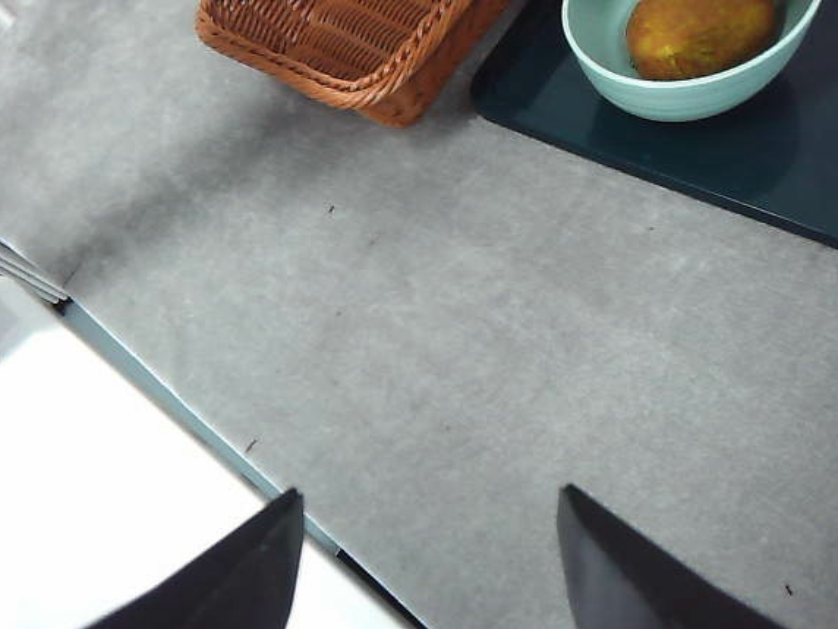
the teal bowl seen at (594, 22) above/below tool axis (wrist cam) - Up: 107 mm.
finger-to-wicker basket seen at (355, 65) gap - 407 mm.
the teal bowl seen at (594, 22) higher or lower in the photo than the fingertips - Higher.
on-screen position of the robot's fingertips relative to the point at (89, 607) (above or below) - Above.
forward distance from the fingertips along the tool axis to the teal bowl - 298 mm.
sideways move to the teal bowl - Right: 90 mm.
